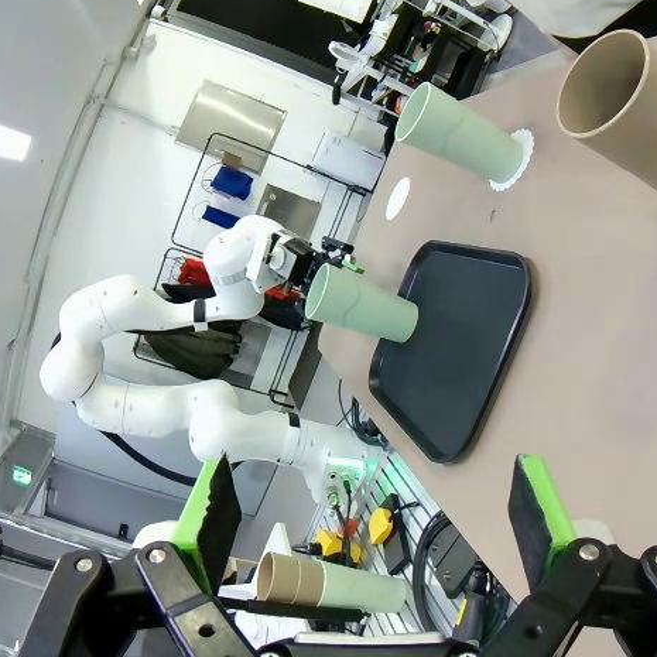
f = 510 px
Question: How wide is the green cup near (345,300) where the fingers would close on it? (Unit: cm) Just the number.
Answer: 7.7

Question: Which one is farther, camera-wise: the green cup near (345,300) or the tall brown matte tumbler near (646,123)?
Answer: green cup

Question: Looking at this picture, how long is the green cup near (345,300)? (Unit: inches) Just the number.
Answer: 6.6

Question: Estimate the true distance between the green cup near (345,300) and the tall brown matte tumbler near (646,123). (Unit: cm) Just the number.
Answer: 51.4

